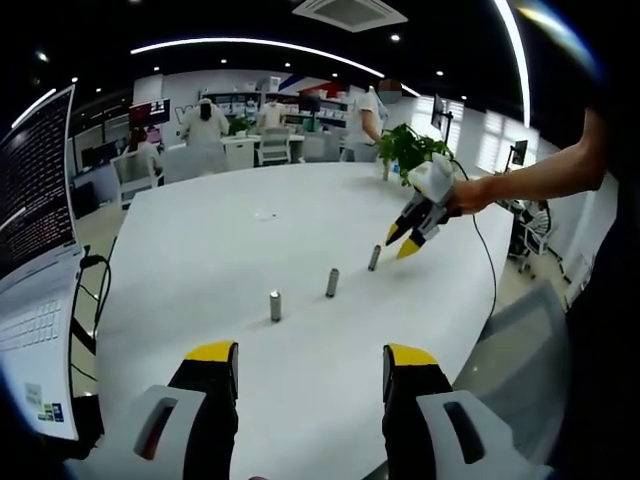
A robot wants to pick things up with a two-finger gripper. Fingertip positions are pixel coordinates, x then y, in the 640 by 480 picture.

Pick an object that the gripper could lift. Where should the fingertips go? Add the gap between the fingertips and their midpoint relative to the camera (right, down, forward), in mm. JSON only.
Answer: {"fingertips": [[318, 285], [345, 283]], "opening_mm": 47, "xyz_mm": [28, 57, 350]}

